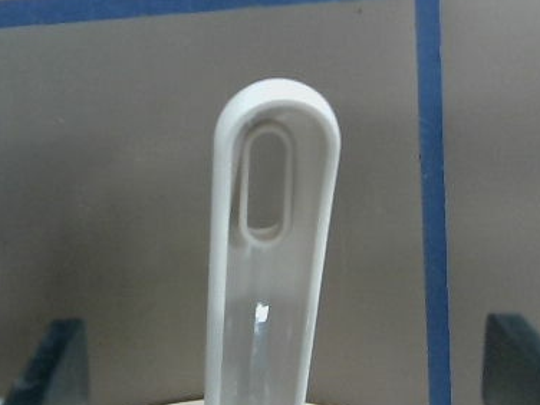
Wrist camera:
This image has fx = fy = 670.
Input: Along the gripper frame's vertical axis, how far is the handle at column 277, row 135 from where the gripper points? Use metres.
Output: 0.026 m up
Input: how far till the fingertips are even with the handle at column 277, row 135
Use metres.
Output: around 0.112 m
